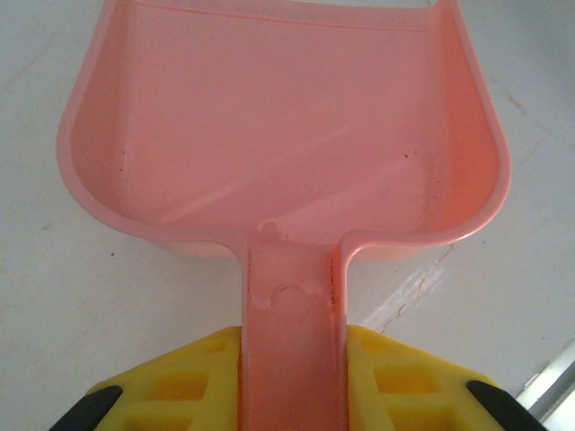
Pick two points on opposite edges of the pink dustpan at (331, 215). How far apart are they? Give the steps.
Real size ≈ 10.8 cm
Edges: (92, 215), (493, 215)
Size in pixels = 493 - 92 = 401 px
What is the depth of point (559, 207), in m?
0.195
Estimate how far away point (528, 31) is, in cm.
20.8
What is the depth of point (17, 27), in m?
0.149
